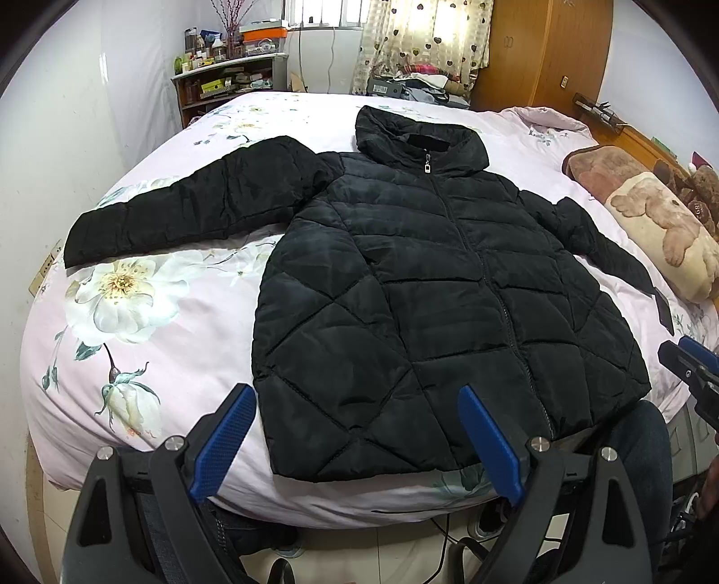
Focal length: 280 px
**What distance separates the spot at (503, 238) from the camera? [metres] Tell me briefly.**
The spot at (503, 238) has a depth from the camera of 0.349 metres.

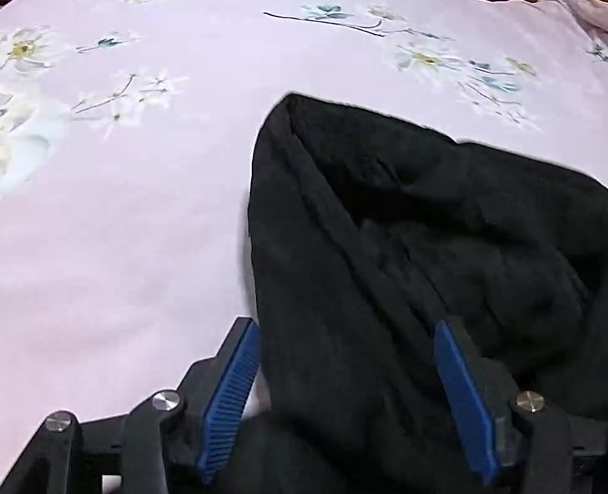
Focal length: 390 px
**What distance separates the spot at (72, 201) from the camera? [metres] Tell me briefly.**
The spot at (72, 201) has a depth from the camera of 0.267 metres.

